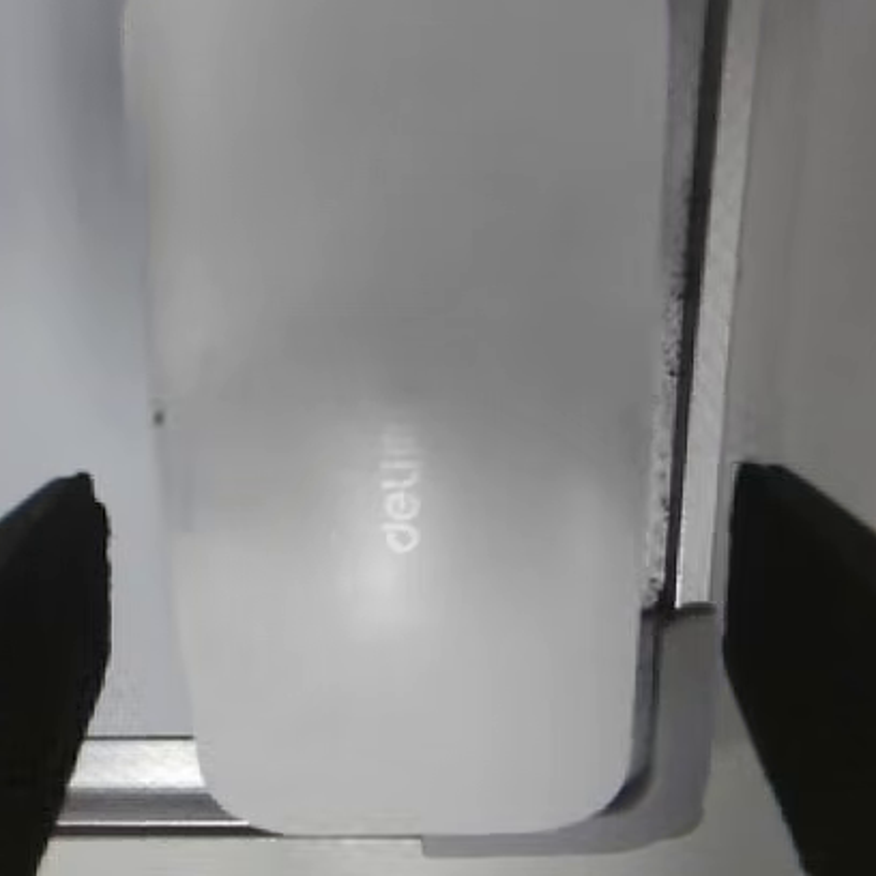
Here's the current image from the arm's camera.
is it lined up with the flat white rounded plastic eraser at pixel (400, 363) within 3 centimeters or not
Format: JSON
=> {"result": true}
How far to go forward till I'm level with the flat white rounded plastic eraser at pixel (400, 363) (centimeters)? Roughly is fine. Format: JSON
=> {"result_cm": 2}
